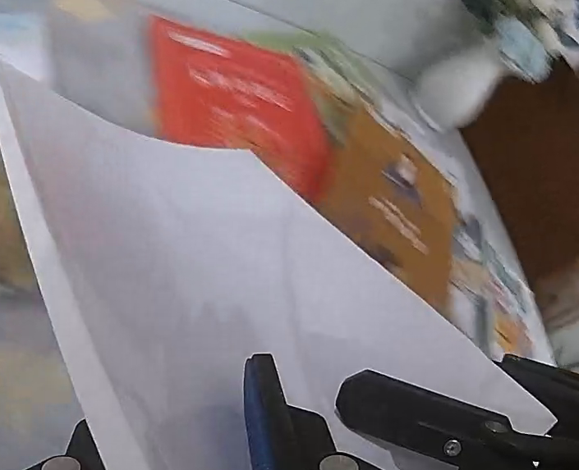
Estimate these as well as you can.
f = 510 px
Now determine: the surface at column 379, row 169 or the surface at column 489, row 47, which is farther from the camera?
The surface at column 489, row 47 sits farther back.
How far is the surface at column 538, row 66 to the surface at column 571, row 86? Round it.
About 11 cm.
Is the distance from the camera to the surface at column 538, row 66 greater than the distance to the surface at column 522, row 178?
No.
